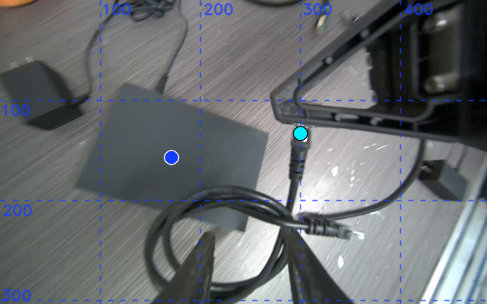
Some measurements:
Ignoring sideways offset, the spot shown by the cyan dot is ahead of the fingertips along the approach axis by 1.0 in.
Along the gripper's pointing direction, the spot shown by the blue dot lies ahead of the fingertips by 3.4 in.
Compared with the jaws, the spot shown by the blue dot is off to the left.
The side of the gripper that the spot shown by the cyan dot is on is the right.
